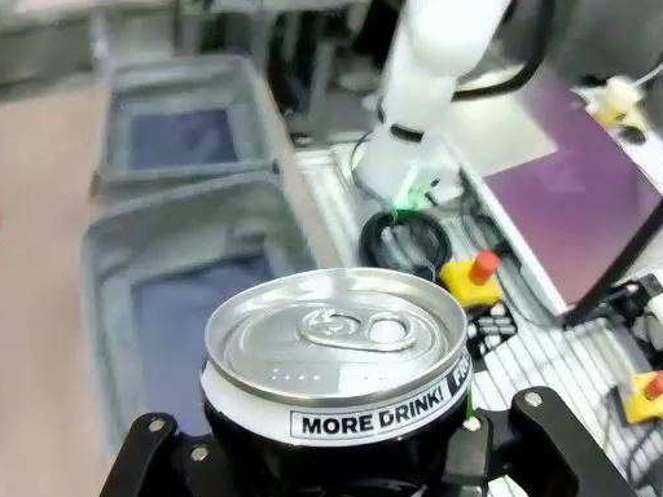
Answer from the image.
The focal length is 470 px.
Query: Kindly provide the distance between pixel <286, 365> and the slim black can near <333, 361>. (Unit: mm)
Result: 10 mm
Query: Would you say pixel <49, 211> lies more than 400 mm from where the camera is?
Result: Yes
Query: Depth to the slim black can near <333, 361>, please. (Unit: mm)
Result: 101 mm
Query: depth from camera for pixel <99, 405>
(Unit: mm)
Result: 327 mm
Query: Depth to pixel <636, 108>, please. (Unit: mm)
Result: 975 mm
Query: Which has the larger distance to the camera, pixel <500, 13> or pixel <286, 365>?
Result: Pixel <500, 13>
